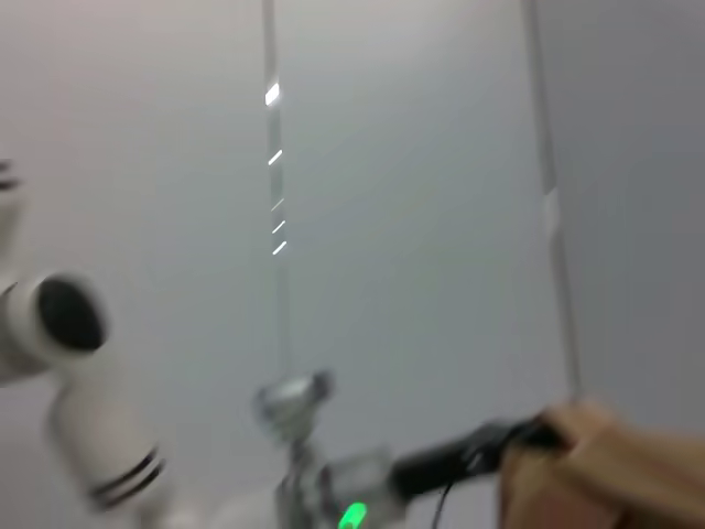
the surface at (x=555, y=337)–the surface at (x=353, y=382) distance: 295mm
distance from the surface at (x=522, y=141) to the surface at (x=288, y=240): 377mm
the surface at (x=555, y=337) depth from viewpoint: 939mm
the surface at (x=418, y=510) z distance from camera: 866mm
